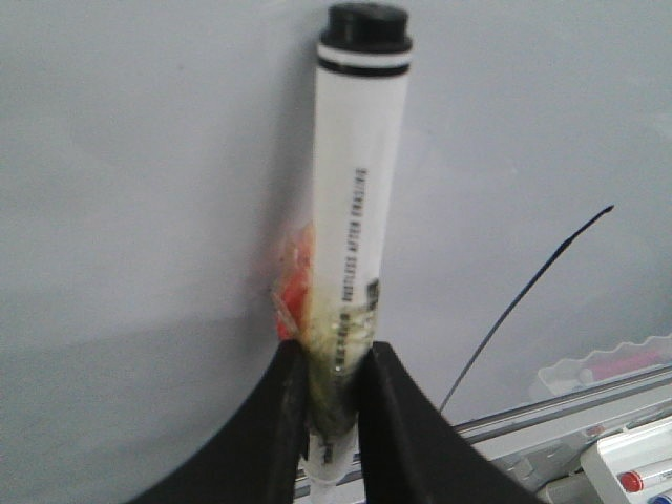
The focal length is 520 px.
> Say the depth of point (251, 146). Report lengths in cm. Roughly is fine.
About 10 centimetres
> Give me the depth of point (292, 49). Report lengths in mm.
About 92 millimetres
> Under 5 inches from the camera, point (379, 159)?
Yes
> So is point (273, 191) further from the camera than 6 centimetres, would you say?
Yes
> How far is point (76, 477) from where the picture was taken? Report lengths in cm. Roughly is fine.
About 17 centimetres
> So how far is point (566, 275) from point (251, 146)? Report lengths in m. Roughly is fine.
About 0.14 metres
